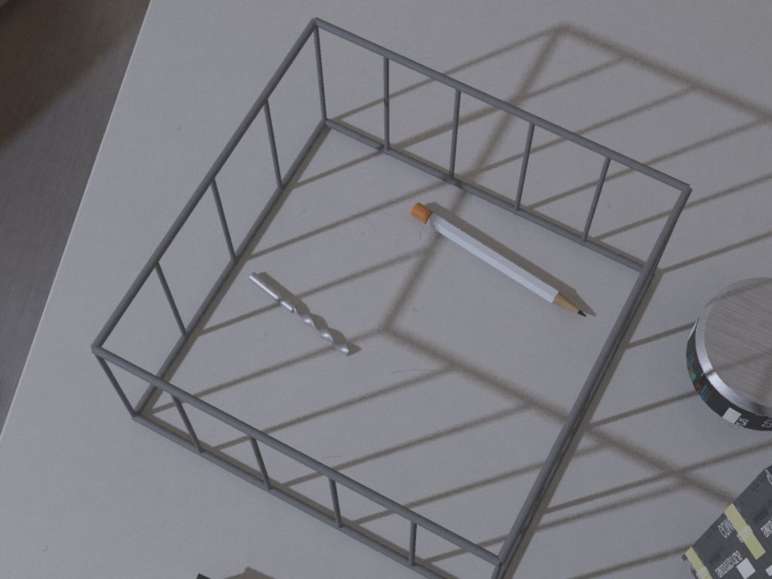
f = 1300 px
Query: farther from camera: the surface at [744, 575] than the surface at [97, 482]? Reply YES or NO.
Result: NO
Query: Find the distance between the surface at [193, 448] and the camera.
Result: About 741 millimeters
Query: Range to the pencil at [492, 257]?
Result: About 784 millimeters
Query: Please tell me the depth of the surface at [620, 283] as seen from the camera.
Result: About 787 millimeters
